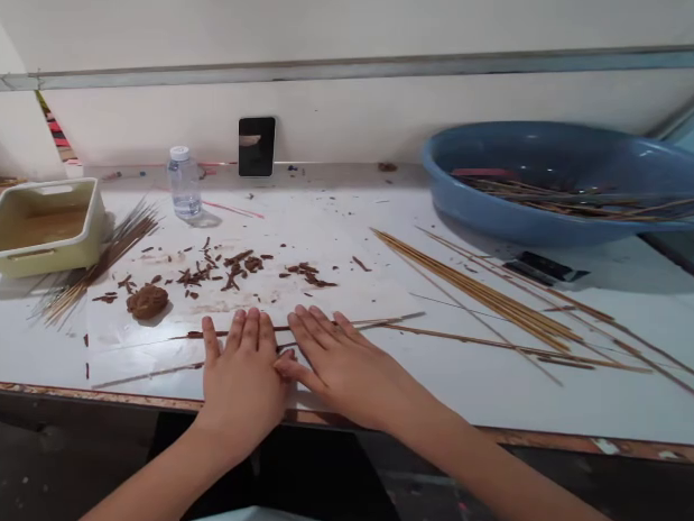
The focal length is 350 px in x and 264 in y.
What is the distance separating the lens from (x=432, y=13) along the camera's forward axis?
2.051 ft

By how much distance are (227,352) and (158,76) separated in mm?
633

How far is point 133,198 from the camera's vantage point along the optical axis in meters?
0.66

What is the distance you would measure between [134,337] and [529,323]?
0.53m

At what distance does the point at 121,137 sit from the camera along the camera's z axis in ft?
2.23

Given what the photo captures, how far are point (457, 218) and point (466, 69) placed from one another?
1.085 ft

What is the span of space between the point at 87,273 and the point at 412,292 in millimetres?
511

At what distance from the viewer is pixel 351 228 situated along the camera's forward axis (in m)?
0.69

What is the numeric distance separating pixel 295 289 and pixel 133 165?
2.015 ft

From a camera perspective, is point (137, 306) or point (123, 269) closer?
point (137, 306)

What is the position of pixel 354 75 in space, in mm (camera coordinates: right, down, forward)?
(15, -427, 636)

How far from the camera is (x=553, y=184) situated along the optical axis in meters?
0.88

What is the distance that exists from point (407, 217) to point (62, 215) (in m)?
0.69

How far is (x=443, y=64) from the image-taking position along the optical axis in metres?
0.66

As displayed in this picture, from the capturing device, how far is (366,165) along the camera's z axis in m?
0.89

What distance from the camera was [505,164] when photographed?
866 mm

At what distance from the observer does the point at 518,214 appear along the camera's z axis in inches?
27.67

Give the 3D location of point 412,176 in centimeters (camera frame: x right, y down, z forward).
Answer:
(13.5, -25.1, 89.0)

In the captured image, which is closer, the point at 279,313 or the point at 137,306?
the point at 137,306

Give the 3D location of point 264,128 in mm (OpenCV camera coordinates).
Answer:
(-161, -370, 712)
